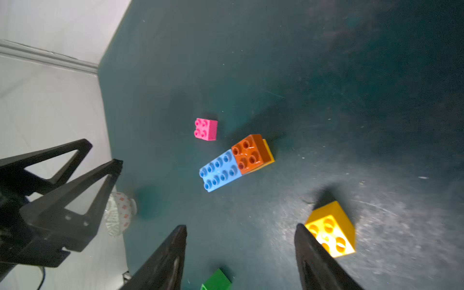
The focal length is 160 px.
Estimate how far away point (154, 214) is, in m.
0.423
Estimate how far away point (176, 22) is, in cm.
34.8
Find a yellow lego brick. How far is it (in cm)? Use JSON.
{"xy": [329, 225], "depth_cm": 14.9}
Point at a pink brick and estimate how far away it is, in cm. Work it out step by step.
Position in the image: (206, 126)
Endpoints: (195, 128), (216, 130)
Span in pixels = sqrt((216 - 195)^2 + (130 - 128)^2) = 21 px
Real span ≈ 3.6 cm
Distance from the camera = focal length * real span / span in pixels = 160 * 3.6 / 21 = 27.4 cm
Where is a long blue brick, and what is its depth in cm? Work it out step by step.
Position in the image: (220, 172)
Endpoints: (213, 160), (225, 184)
Span in pixels = sqrt((225 - 213)^2 + (184 - 160)^2) = 27 px
Real span ≈ 3.1 cm
Distance from the camera = focal length * real span / span in pixels = 160 * 3.1 / 27 = 18.4 cm
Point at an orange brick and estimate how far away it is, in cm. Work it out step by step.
Position in the image: (250, 153)
Endpoints: (235, 159), (265, 146)
Span in pixels = sqrt((265 - 235)^2 + (159 - 146)^2) = 33 px
Real span ≈ 3.6 cm
Distance from the camera = focal length * real span / span in pixels = 160 * 3.6 / 33 = 17.5 cm
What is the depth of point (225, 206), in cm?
27.6
